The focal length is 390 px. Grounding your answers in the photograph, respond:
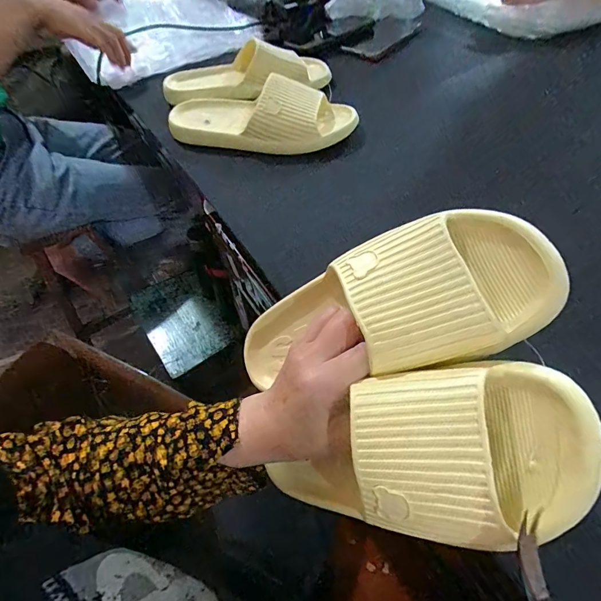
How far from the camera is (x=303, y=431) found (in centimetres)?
26.0

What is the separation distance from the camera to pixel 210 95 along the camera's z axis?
1.909ft

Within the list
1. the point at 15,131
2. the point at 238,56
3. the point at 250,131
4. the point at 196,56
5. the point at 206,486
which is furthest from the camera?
the point at 15,131

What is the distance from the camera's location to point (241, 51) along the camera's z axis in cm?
61.0

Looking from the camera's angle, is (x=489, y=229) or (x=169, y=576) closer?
(x=489, y=229)

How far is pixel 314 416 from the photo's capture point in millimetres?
255

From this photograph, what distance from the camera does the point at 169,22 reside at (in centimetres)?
75.2

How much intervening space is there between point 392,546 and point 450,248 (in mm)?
461

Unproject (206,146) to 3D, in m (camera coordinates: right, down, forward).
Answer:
(-0.127, -0.209, 0.525)

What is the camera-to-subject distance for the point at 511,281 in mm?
244

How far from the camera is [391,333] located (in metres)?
0.24

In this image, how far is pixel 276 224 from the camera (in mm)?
591

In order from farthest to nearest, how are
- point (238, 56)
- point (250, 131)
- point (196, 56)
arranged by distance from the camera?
point (196, 56) > point (238, 56) > point (250, 131)

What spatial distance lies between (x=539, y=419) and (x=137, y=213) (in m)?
0.98

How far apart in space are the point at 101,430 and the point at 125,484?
0.05 m

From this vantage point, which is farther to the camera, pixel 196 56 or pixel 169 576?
pixel 196 56

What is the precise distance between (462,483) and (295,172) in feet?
1.36

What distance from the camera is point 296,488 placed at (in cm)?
32.0

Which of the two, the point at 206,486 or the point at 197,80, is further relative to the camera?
the point at 197,80

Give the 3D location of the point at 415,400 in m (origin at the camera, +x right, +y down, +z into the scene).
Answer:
(0.066, 0.057, 0.223)

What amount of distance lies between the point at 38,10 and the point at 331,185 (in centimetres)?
51.7

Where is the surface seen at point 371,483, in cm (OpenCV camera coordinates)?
(4.2, 10.7, 22.6)
